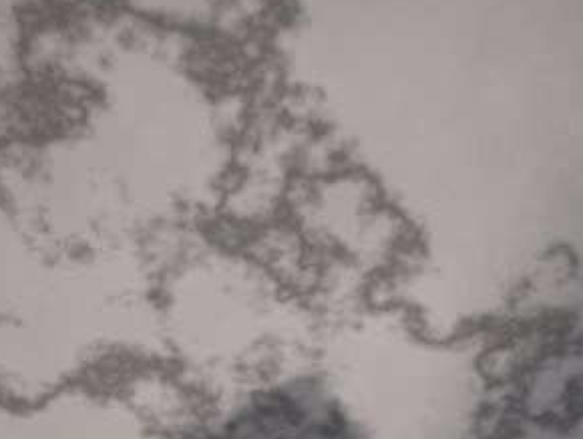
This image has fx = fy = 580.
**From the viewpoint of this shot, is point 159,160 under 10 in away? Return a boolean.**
True

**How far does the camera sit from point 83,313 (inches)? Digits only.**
8.5

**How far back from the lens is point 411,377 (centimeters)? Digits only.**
21.5

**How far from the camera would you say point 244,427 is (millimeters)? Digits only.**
228

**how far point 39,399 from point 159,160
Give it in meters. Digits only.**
0.110

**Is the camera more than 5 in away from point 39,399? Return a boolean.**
True

